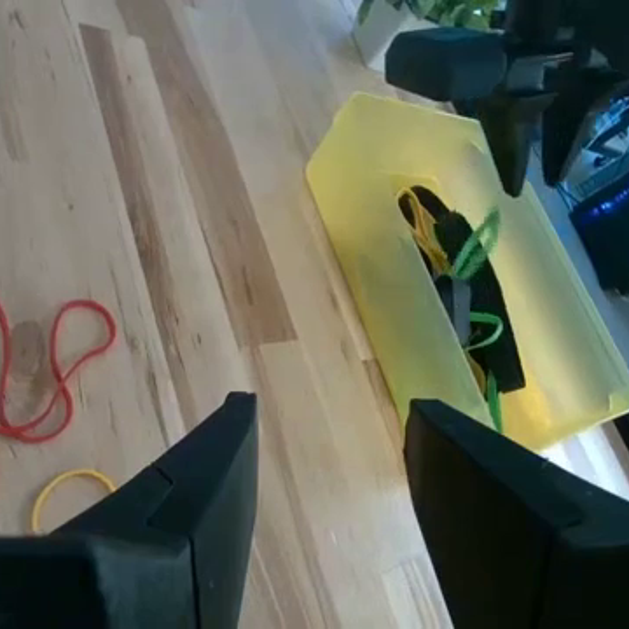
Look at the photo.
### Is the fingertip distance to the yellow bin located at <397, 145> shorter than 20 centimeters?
No

